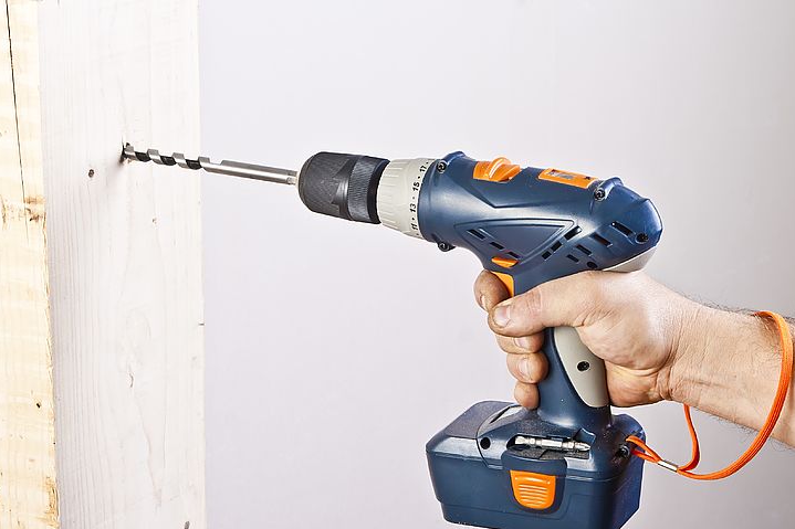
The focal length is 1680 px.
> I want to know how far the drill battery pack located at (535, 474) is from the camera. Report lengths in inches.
35.8 in
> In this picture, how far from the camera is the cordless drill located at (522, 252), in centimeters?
86.5 cm
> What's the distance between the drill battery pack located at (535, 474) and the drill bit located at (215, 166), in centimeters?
24.6 cm
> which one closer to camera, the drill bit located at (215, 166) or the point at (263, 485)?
The drill bit located at (215, 166)
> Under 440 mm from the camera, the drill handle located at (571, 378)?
No
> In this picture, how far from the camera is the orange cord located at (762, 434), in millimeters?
914 mm
